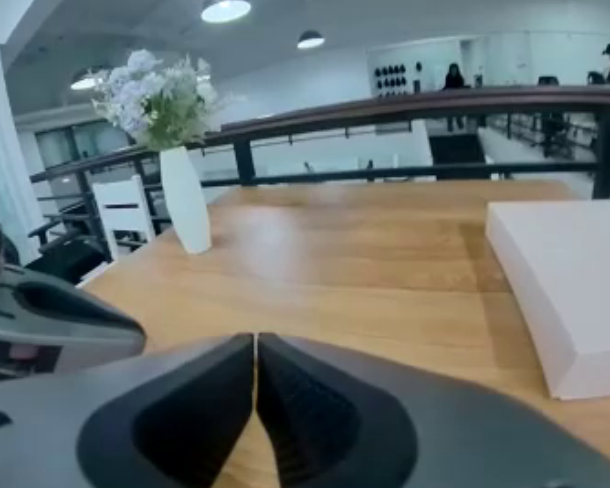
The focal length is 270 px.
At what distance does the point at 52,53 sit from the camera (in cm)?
271.2

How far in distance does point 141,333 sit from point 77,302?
0.179 ft

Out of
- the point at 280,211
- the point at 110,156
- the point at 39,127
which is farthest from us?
the point at 39,127

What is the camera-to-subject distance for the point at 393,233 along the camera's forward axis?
513 millimetres

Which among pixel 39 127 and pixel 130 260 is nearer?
pixel 130 260

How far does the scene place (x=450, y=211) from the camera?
1.828 feet

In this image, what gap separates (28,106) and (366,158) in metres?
6.444

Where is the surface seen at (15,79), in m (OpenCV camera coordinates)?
(-4.486, -2.438, 2.379)

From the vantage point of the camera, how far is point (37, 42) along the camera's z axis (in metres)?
2.386

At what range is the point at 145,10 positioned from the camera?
2917 mm

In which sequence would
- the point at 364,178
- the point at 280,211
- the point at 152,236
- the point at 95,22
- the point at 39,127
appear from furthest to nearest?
the point at 39,127
the point at 95,22
the point at 152,236
the point at 364,178
the point at 280,211

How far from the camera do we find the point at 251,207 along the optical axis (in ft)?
2.398

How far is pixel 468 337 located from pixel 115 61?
6.147 metres

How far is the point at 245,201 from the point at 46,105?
5.141 metres

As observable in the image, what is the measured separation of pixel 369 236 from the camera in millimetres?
516

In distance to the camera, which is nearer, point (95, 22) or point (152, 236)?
point (152, 236)

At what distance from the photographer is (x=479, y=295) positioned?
1.118 feet

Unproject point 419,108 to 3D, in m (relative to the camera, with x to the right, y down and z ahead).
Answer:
(0.348, -0.383, 0.738)

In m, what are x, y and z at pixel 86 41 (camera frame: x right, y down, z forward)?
(-3.738, -3.467, 3.052)

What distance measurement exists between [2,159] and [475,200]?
282.0 centimetres

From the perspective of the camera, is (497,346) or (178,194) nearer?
(497,346)

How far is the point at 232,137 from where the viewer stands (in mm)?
964

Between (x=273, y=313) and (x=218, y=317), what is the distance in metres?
0.075
